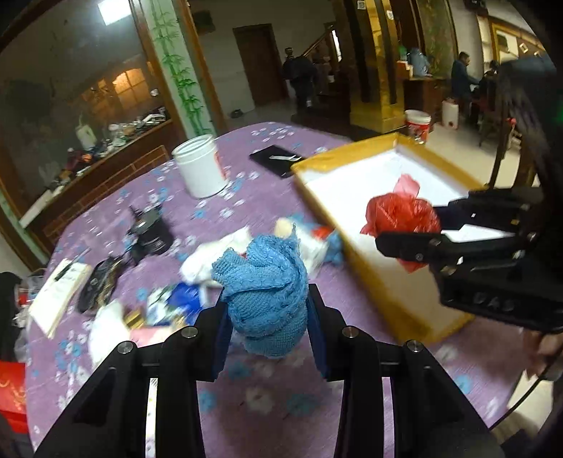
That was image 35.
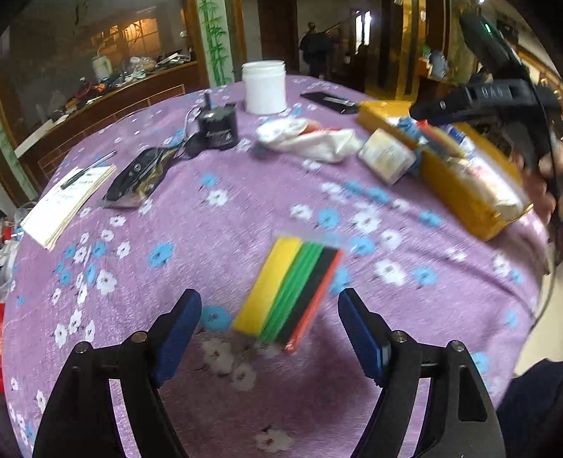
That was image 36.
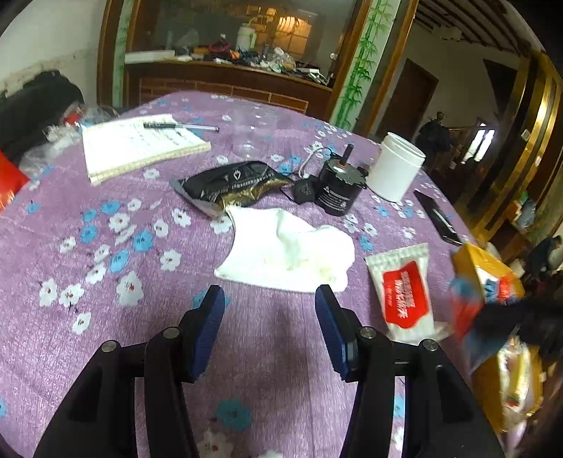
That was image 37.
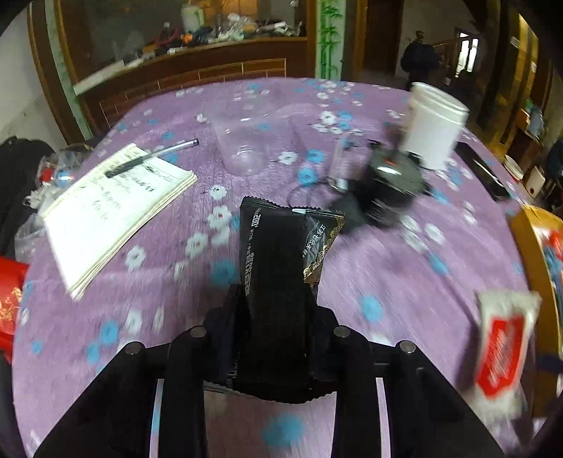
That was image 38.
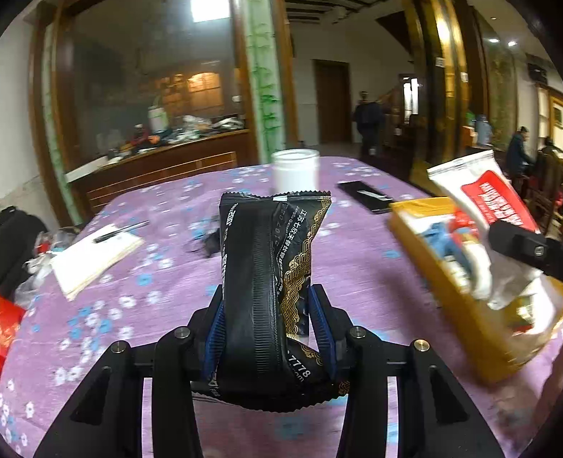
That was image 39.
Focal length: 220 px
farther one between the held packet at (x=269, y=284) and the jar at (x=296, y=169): The jar.
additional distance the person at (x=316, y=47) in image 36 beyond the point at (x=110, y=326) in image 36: 216.2cm.
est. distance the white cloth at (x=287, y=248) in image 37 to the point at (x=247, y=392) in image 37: 12.7cm.
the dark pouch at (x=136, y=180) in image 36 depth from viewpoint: 22.9cm.
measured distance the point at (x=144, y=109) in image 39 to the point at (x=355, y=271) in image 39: 144.5cm.
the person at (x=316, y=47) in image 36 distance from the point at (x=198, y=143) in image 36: 319.2cm.
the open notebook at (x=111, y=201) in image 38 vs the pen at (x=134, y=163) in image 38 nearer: The open notebook.
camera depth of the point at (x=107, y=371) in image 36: 5.1cm.
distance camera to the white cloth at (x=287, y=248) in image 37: 20.3cm.
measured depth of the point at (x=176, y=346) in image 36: 7.4cm.
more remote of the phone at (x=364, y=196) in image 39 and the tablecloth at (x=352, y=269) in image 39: The phone.
